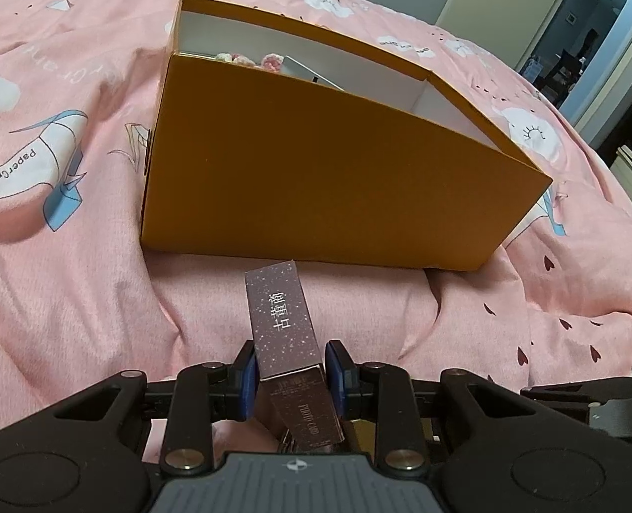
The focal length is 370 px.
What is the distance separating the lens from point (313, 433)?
134 millimetres

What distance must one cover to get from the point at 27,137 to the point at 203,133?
15.2 cm

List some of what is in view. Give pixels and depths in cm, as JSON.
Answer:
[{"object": "slim purple speckled card box", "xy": [284, 323], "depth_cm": 13.8}, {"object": "open orange cardboard box", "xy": [319, 172], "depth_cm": 19.8}]

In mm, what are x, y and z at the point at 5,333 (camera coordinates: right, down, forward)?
(-135, 34, 118)

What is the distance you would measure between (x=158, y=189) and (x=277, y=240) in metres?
0.08

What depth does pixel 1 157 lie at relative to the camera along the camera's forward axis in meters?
0.17

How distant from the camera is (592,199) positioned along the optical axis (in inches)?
14.95

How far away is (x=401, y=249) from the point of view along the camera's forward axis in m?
0.27

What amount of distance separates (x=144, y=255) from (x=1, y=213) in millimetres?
92

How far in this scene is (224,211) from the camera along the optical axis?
0.658 feet

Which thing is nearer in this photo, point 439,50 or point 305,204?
point 305,204

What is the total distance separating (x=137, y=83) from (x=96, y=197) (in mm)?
171

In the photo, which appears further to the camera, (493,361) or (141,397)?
(493,361)

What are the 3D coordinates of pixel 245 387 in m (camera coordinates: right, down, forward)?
(-0.021, 0.039, 0.104)

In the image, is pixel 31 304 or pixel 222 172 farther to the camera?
pixel 222 172

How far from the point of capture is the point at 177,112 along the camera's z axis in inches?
5.88

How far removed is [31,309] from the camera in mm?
132

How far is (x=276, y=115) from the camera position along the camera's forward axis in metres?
0.17
